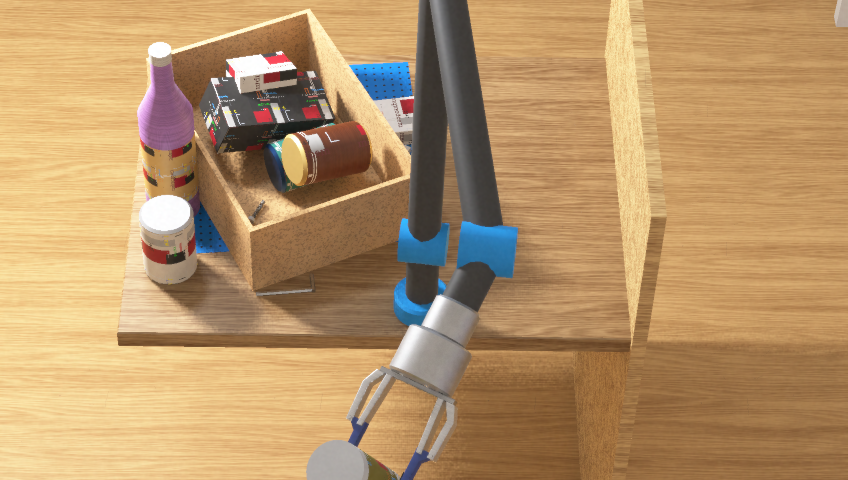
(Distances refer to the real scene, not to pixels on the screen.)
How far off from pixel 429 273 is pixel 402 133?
0.349 meters

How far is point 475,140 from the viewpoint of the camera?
95.72 inches

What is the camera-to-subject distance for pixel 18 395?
12.117 ft

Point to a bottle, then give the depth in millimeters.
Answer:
[167, 134], 2904 millimeters

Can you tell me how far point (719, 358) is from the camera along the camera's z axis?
149.19 inches

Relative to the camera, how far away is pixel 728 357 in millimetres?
3792

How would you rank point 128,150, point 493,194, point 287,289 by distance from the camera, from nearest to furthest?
point 493,194
point 287,289
point 128,150

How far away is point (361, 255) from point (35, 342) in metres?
0.988

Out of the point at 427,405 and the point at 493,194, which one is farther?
the point at 427,405

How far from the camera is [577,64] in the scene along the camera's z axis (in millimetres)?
3287

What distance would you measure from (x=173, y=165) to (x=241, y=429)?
82.6 cm

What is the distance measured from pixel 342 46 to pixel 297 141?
139.1 centimetres

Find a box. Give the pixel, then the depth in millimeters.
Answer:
(262,72), 3063 millimeters

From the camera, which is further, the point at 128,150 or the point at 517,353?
the point at 128,150

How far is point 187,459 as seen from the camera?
11.842 ft

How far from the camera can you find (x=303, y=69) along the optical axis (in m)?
3.250

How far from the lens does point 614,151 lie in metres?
3.154

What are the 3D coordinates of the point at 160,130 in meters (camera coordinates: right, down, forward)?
(-0.358, -0.149, 2.899)

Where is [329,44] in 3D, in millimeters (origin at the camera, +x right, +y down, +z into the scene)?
(-138, -286, 3125)
